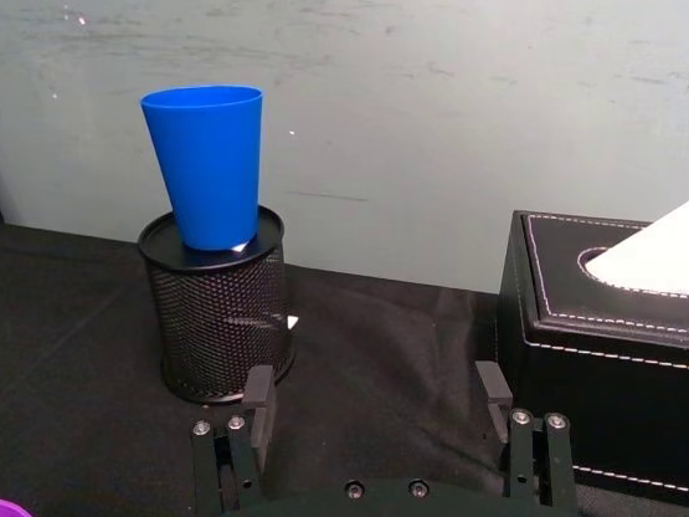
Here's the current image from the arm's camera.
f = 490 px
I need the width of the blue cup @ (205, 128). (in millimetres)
roughly 50 mm
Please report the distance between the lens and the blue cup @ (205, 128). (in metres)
roughly 0.233 m
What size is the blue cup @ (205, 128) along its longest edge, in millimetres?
roughly 94 mm
